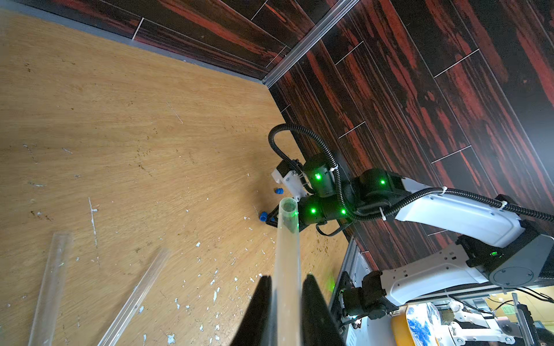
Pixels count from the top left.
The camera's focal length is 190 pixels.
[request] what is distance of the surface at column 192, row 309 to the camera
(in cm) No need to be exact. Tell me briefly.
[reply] 28 cm.
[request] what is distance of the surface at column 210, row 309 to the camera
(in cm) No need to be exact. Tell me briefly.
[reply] 30 cm.
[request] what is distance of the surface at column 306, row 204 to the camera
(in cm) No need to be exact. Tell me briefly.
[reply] 39 cm.
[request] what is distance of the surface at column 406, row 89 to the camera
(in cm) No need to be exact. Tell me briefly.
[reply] 63 cm.
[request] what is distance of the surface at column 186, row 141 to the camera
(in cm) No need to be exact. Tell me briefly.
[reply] 39 cm.
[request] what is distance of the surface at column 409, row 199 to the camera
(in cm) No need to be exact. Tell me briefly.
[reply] 31 cm.
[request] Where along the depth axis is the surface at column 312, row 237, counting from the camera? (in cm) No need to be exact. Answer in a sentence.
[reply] It's about 61 cm away.
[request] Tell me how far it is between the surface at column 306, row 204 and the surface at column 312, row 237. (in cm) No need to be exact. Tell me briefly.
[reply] Somewhere around 26 cm.
